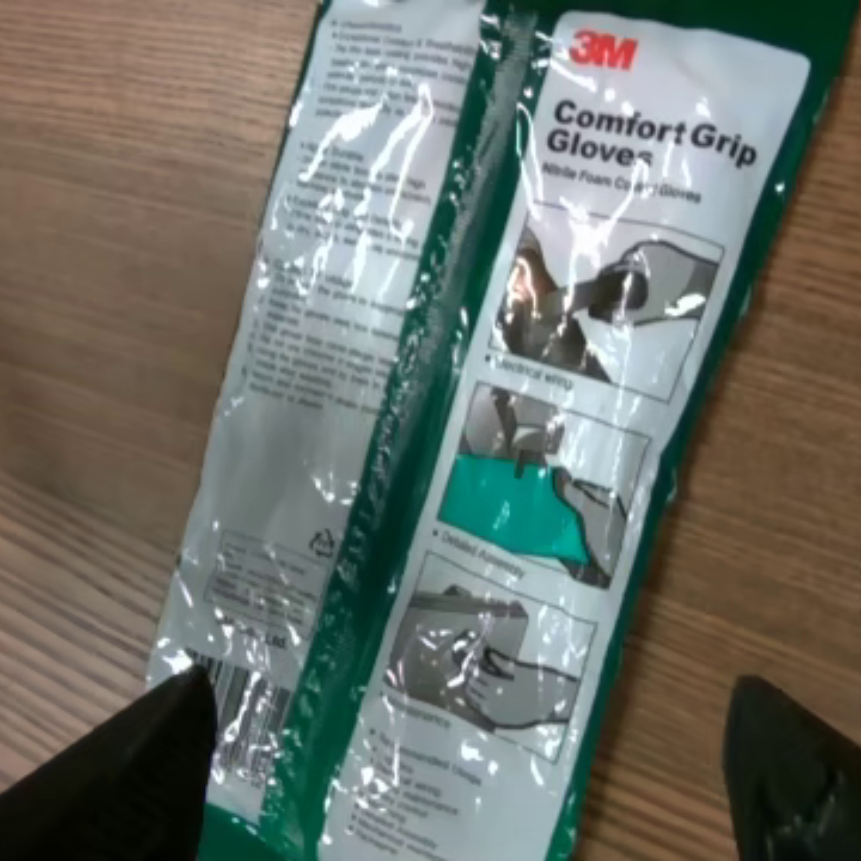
Question: To approach the barcode from the side facing the packet seen at (414, 670), do I come in from the left or right, in the camera view?
A: left B: right
Answer: B: right

Question: Cropping steadily from the right border, which object starts losing pixels first: the packet seen at (414, 670) or the barcode?
A: the packet B: the barcode
Answer: A: the packet

